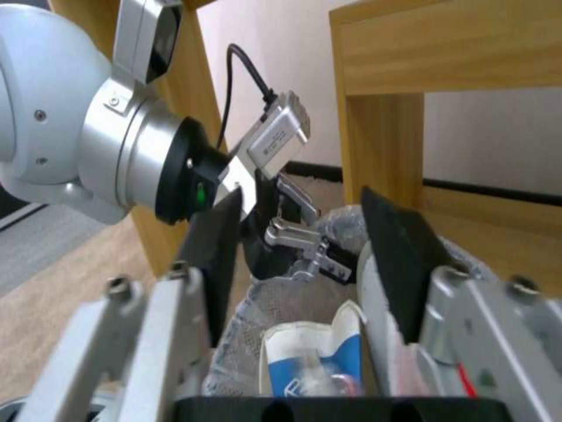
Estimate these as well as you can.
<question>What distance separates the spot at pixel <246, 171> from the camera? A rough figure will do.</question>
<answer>Estimated at 20 centimeters.</answer>
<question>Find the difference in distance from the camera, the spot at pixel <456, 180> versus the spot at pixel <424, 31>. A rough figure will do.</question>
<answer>Roughly 50 centimeters.</answer>
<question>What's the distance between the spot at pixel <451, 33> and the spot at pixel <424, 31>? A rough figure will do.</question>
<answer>About 3 centimeters.</answer>
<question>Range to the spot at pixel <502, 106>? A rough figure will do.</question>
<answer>Approximately 69 centimeters.</answer>
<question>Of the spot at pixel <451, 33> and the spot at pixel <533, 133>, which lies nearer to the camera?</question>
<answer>The spot at pixel <451, 33>, by the look of it.</answer>
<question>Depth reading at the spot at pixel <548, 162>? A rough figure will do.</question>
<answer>Looks like 68 centimeters.</answer>
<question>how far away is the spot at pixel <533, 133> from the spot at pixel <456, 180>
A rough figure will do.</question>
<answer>Around 19 centimeters.</answer>
